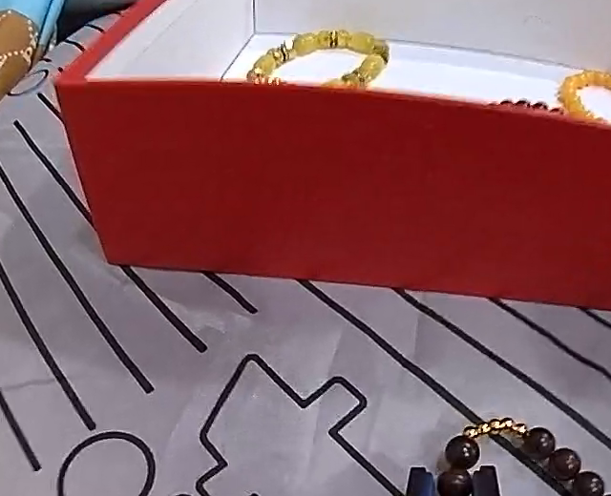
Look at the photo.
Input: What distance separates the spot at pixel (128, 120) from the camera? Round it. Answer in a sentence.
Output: Its depth is about 15 centimetres.
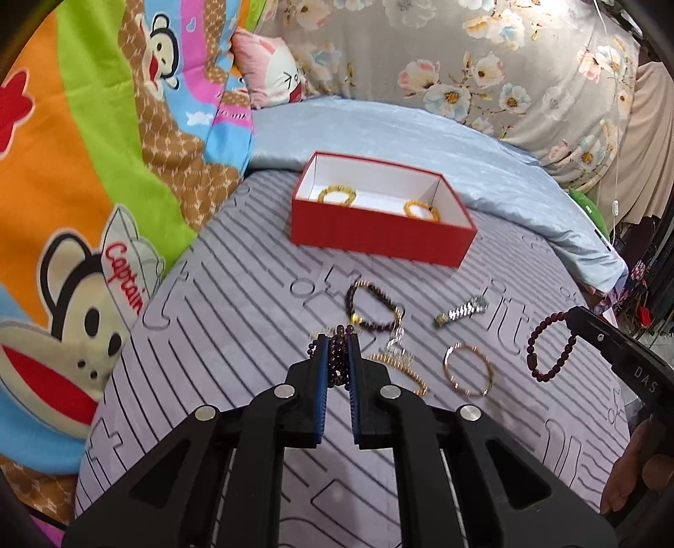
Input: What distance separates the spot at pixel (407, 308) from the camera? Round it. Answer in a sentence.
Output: Its depth is about 27 centimetres.
